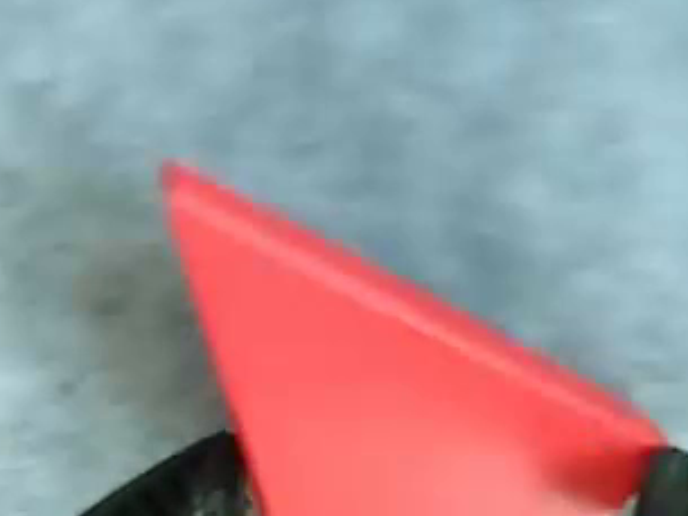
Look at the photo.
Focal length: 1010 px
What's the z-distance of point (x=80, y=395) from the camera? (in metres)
About 0.123 m
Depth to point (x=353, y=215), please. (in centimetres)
About 11.5 cm
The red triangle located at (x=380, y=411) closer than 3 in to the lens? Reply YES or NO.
NO
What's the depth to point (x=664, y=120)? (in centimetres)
About 11.1 cm
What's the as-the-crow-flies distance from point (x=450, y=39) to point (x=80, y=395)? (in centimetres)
About 6.1 cm
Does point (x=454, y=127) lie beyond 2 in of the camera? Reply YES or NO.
YES
